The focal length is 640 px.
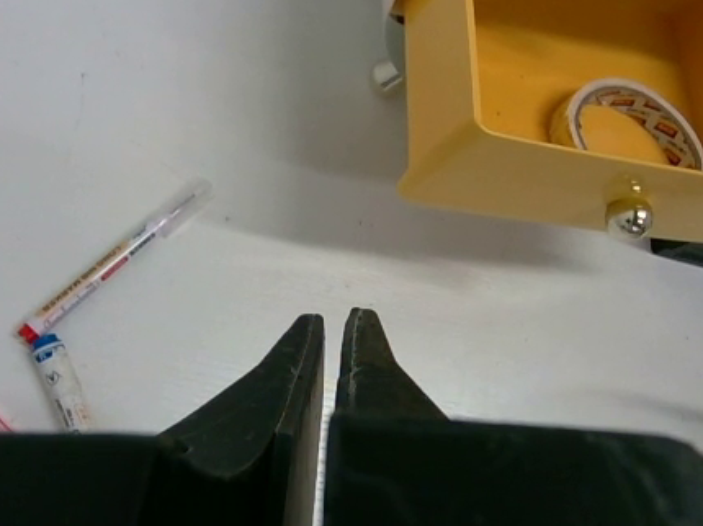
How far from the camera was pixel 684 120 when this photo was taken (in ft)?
1.253

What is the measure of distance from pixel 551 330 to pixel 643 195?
0.506 feet

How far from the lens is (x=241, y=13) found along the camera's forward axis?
1.425ft

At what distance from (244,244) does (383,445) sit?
354 mm

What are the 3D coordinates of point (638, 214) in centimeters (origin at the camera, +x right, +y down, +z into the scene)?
(14.1, -2.4, 31.2)

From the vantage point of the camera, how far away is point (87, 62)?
387 millimetres

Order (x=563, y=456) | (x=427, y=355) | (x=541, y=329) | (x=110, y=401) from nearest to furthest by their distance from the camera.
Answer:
(x=563, y=456) → (x=110, y=401) → (x=427, y=355) → (x=541, y=329)

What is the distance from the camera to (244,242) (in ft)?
1.271

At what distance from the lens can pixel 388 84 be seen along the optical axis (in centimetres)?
43.0

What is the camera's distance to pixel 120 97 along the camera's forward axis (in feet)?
1.274

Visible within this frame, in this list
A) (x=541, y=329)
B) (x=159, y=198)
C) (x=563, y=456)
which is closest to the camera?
(x=563, y=456)

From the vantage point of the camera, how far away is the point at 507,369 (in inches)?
16.61

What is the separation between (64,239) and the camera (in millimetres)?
353

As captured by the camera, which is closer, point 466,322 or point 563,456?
point 563,456

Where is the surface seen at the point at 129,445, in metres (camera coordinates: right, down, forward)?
(-0.014, 0.012, 0.040)

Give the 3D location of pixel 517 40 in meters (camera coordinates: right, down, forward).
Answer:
(0.098, -0.132, 0.376)

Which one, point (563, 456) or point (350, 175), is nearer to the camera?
point (563, 456)

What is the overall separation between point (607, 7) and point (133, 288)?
34.5 cm

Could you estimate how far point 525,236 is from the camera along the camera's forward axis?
45.9 cm

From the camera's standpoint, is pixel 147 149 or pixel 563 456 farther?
pixel 147 149

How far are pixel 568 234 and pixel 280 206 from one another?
0.710ft

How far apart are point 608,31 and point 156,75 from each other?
0.290 metres

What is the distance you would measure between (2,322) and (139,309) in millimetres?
69
